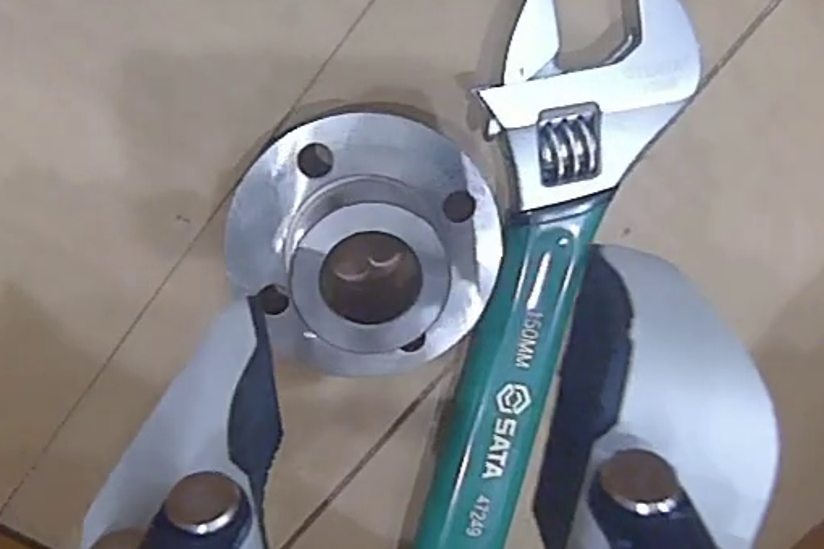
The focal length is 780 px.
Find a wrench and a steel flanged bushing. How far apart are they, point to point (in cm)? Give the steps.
Wrench: pixel (577, 128), depth ≈ 15.0 cm
Steel flanged bushing: pixel (362, 234), depth ≈ 15.5 cm
Difference in the image plane ≈ 4.7 cm
Depth difference = 15.5 − 15.0 = 0.5 cm
Total distance = √(difference in the image plane² + depth difference²) = √(4.7² + 0.5²) = 4.7 cm
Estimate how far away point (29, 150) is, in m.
0.145
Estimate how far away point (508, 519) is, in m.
0.182
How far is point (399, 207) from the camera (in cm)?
15.1
